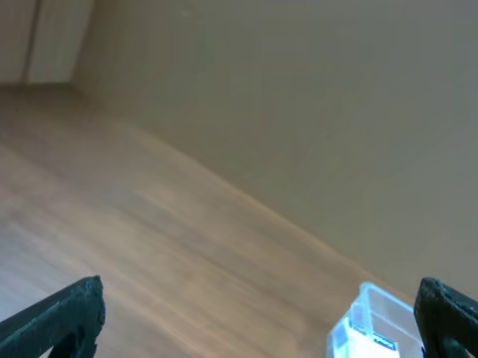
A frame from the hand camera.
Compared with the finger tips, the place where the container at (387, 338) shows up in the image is lower.
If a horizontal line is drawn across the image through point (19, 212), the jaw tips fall below it.
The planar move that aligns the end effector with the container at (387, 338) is 17 centimetres to the right and 30 centimetres down.
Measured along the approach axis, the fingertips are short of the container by 22 centimetres.
